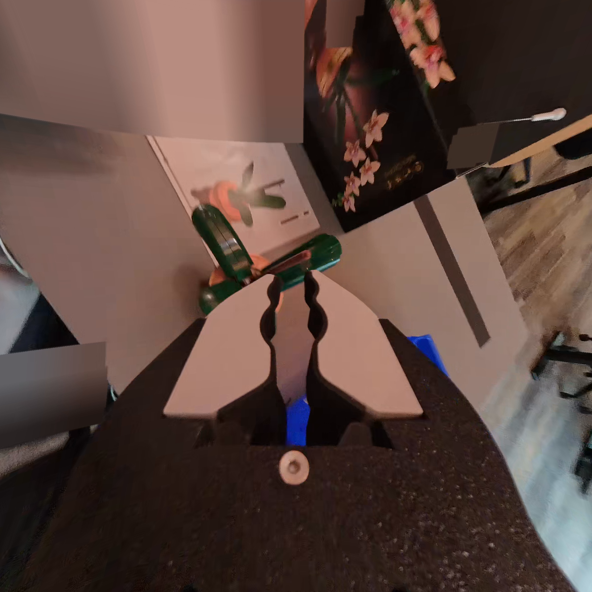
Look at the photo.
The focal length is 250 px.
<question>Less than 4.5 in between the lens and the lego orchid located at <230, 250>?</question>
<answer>no</answer>
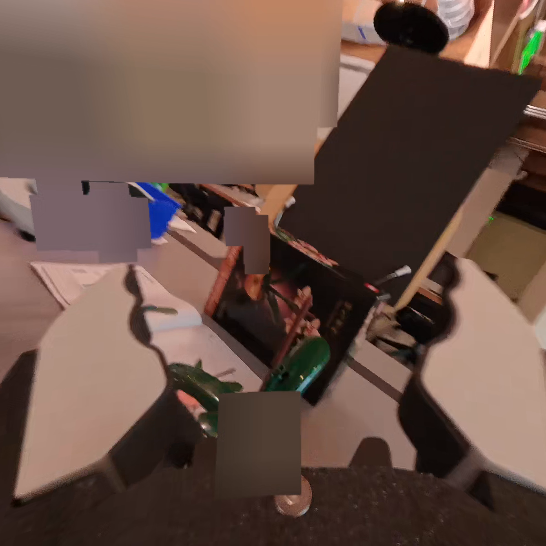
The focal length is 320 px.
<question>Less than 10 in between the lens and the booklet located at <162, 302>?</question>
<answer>no</answer>
